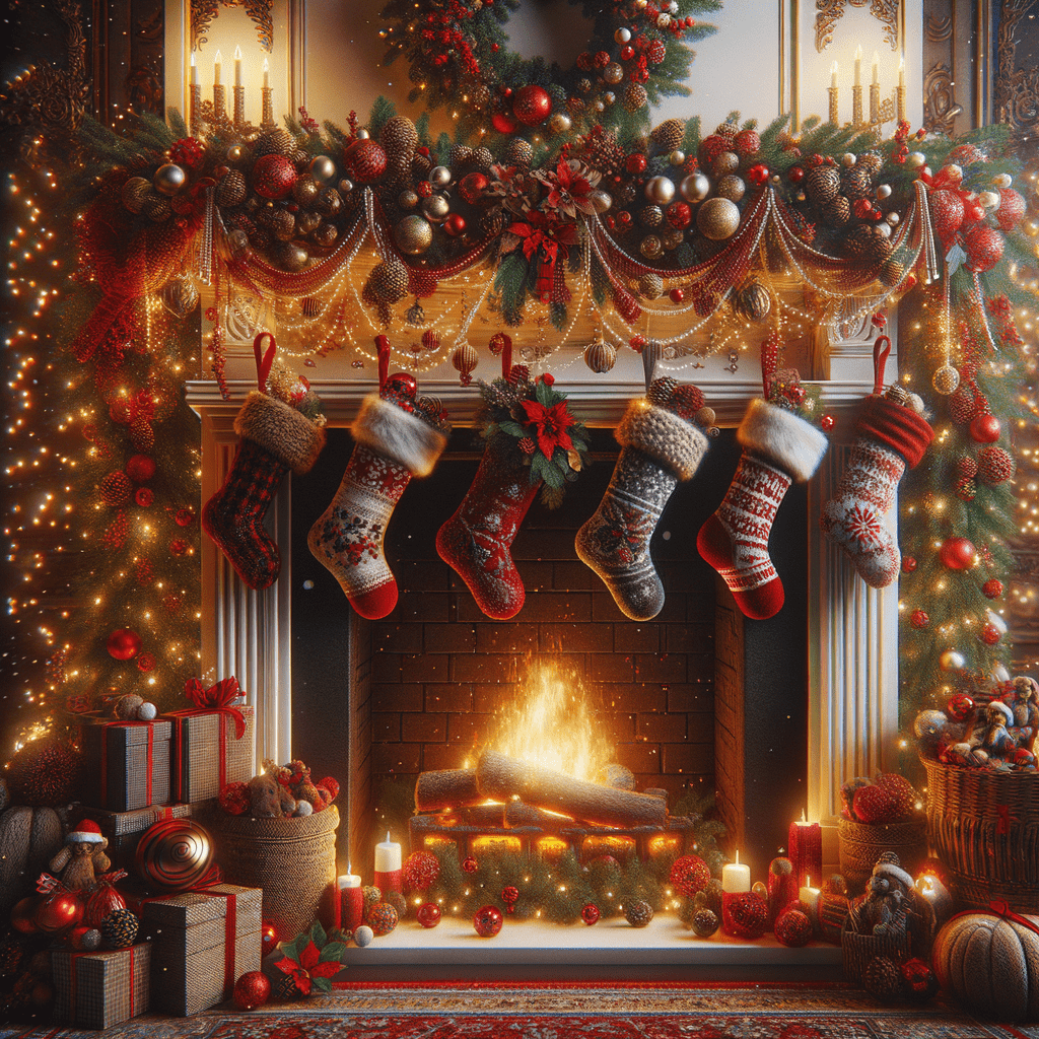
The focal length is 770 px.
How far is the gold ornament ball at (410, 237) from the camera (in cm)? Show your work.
Edges: (412, 214), (412, 255)
Real size ≈ 12.5 cm
Apparent size = 255 - 214 = 41 px
Depth = focal length × real size / apparent size = 770 × 12.5 / 41 = 234.8 cm
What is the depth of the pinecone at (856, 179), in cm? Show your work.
Edges: (857, 164), (857, 198)
Real size ≈ 10.5 cm
Apparent size = 198 - 164 = 34 px
Depth = focal length × real size / apparent size = 770 × 10.5 / 34 = 237.8 cm
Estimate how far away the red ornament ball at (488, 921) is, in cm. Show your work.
Edges: (488, 905), (488, 937)
Real size ≈ 10.3 cm
Apparent size = 937 - 905 = 32 px
Depth = focal length × real size / apparent size = 770 × 10.3 / 32 = 247.8 cm
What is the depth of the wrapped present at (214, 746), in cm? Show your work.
Edges: (197, 678), (197, 801)
Real size ≈ 39.3 cm
Apparent size = 801 - 678 = 123 px
Depth = focal length × real size / apparent size = 770 × 39.3 / 123 = 246.0 cm
